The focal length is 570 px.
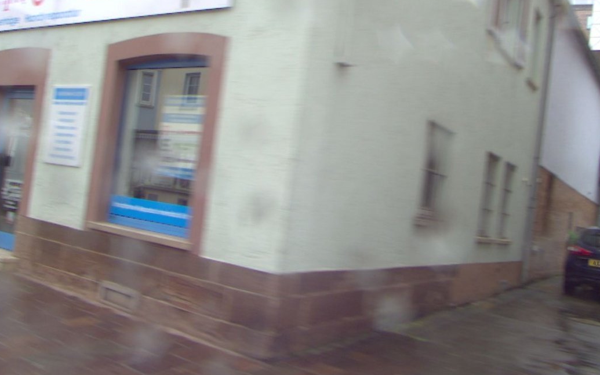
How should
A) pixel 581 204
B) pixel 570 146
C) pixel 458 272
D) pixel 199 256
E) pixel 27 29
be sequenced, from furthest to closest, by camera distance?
pixel 581 204 > pixel 570 146 > pixel 458 272 > pixel 27 29 > pixel 199 256

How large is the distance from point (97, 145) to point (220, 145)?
1.79m

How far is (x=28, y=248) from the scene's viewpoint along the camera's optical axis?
22.2 feet

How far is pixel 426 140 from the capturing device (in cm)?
713

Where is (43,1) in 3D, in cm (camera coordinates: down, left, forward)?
(-222, 320, 700)

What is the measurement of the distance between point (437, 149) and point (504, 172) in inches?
121

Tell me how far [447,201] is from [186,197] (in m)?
5.79

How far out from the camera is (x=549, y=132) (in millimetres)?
13156

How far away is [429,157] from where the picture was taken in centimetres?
758

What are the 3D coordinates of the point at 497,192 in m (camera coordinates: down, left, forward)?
(0.09, -3.47, 10.16)

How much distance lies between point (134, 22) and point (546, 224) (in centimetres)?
1187

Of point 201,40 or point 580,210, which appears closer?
point 201,40

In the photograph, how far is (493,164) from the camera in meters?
10.1

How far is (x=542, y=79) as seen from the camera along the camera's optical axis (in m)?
12.1

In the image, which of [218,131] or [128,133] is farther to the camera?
[128,133]

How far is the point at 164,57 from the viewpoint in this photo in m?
5.88

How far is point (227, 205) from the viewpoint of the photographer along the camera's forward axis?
5.16 metres

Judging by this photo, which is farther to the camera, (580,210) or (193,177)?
(580,210)

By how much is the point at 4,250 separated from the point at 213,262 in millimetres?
3763

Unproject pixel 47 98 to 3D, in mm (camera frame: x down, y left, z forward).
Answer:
(-1030, 3050, 6795)

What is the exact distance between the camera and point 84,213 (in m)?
6.21

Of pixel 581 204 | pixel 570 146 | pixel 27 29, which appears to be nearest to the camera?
pixel 27 29

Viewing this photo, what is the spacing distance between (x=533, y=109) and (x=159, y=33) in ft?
28.2
